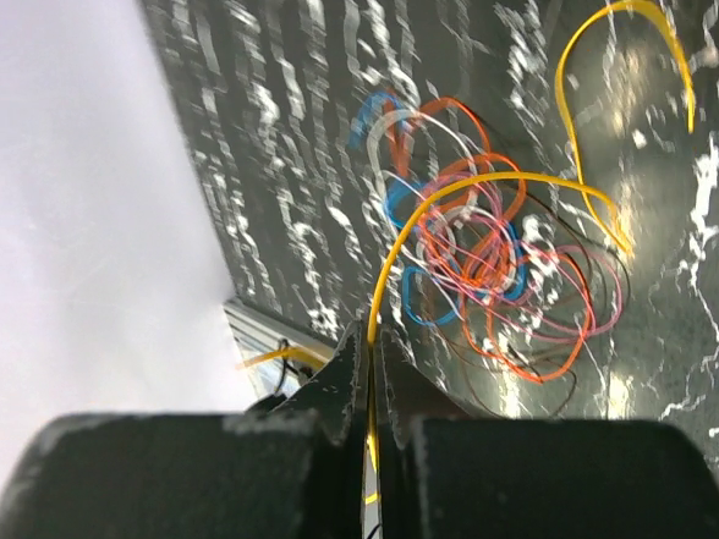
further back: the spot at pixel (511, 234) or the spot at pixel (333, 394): the spot at pixel (511, 234)
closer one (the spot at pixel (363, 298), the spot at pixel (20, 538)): the spot at pixel (20, 538)
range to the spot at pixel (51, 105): 62.5 cm
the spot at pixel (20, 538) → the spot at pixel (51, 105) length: 74.0 cm
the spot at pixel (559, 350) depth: 35.3 cm
